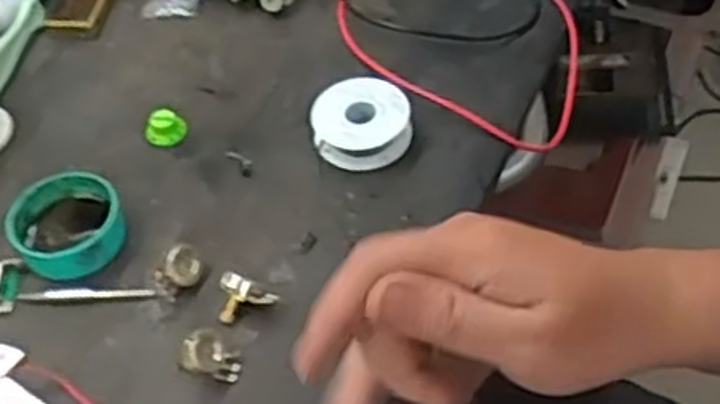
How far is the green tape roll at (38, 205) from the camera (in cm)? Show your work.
Edge pixels: (3, 226), (128, 226)
Actual size ≈ 7.4 cm
Apparent size = 128 - 3 = 125 px
Focal length ≈ 960 px
Distance from the camera = focal length × actual size / apparent size = 960 × 7.4 / 125 = 56.8 cm
